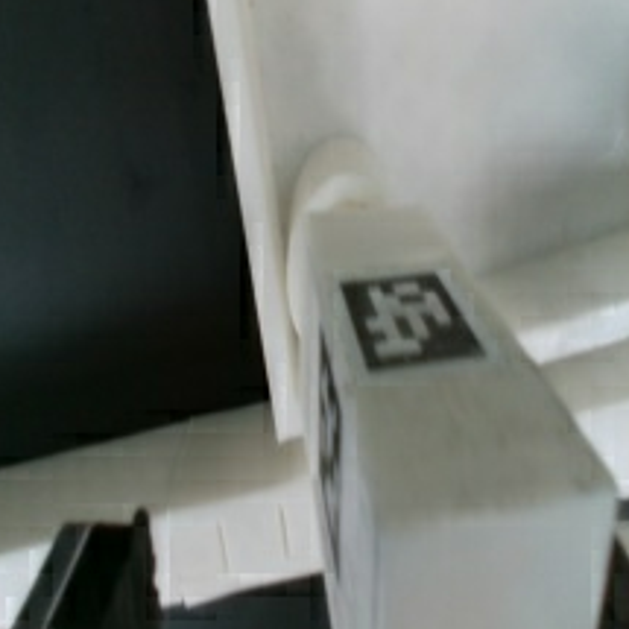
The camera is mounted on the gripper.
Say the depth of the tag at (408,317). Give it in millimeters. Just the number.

82

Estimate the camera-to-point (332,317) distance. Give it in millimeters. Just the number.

82

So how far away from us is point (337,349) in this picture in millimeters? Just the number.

76

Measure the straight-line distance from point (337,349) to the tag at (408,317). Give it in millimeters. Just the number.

14

